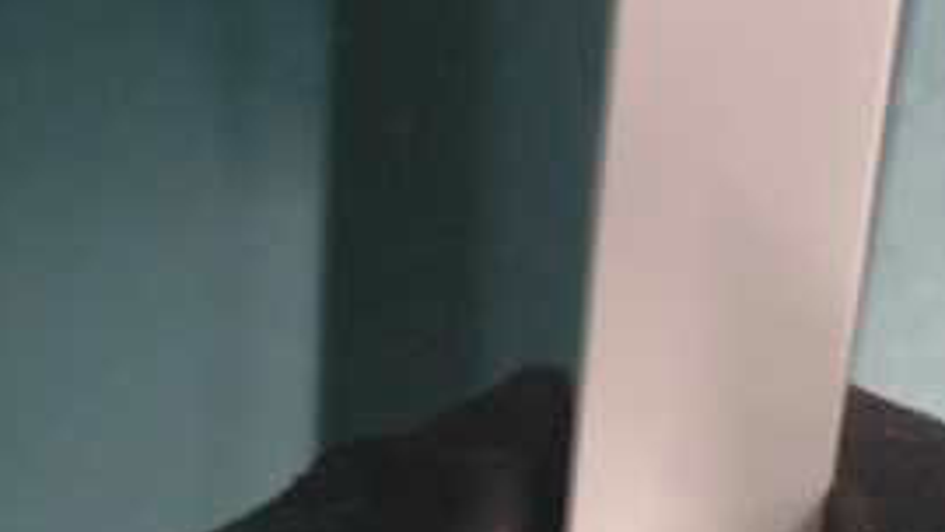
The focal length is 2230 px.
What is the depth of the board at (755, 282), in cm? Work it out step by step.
Actual size ≈ 1.5 cm
Opposite edges: (593, 268), (858, 291)
Size in the image = √((858 − 593)² + (291 − 268)²) = 266 px
Depth = focal length × actual size ÷ size in the image = 2230 × 1.5 ÷ 266 = 12.6 cm
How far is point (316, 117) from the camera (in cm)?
18.2
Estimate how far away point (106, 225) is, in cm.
18.5
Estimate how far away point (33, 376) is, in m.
0.189
